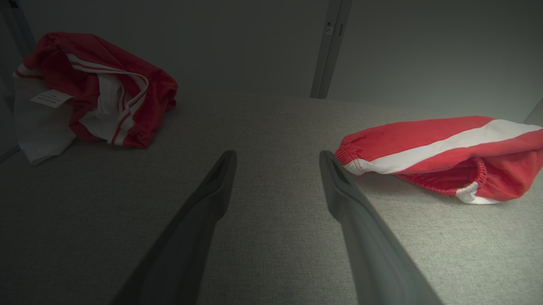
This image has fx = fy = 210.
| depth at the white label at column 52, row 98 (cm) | 20.8 |
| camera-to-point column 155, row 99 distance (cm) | 29.4 |
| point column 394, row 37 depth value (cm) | 69.4 |
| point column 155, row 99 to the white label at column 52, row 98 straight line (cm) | 11.0 |
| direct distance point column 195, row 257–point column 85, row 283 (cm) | 16.0 |
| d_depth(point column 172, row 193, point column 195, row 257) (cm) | 15.1 |
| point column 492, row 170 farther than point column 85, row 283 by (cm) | 8.5 |
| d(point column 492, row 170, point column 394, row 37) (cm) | 63.2 |
